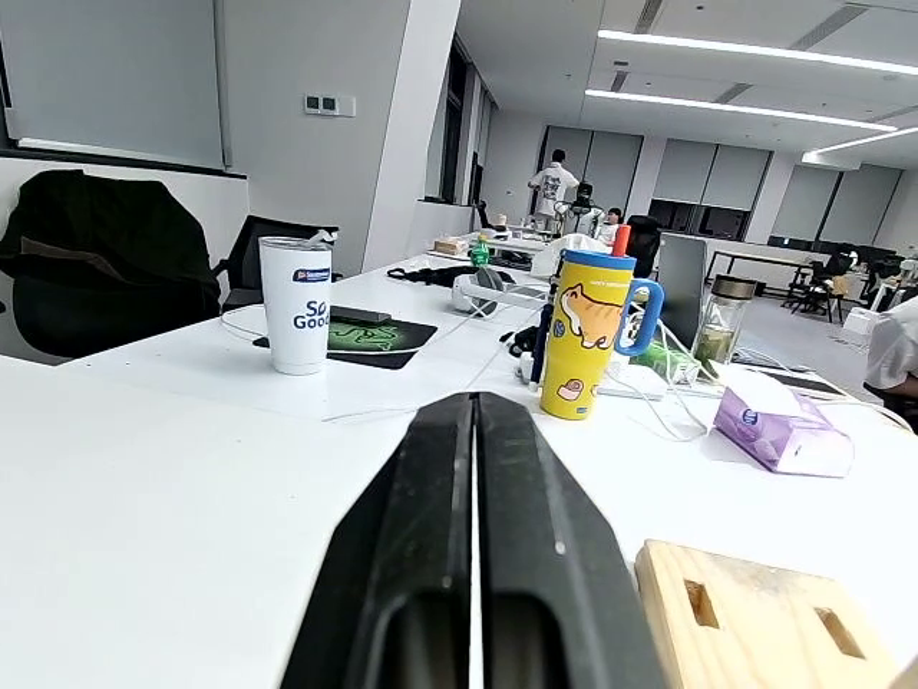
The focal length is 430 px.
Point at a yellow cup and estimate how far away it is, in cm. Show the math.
Pixel: (597, 287)
Edges: (586, 417), (617, 257)
Size in the image = √((617 − 586)² + (417 − 257)²) = 163 px
True size ≈ 19.9 cm
Distance from the camera = focal length × true size / size in the image = 430 × 19.9 / 163 = 52.5 cm
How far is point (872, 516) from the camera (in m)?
0.428
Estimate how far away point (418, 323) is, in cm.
89.5
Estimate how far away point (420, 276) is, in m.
1.345
